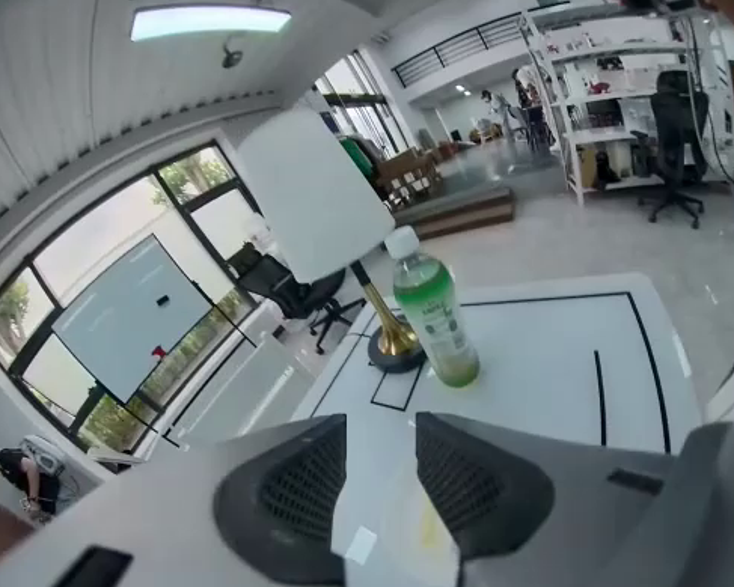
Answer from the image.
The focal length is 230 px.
Q: The spot at (323, 410) vs the spot at (576, 267), which is nearer the lens?
A: the spot at (323, 410)
Q: Give me the difference in range between the spot at (532, 164) and the spot at (368, 228), the first being farther. (Unit: feet)
A: 7.2 feet
Q: What's the camera depth reading for the spot at (448, 240)? (Unit: feet)
A: 8.7 feet
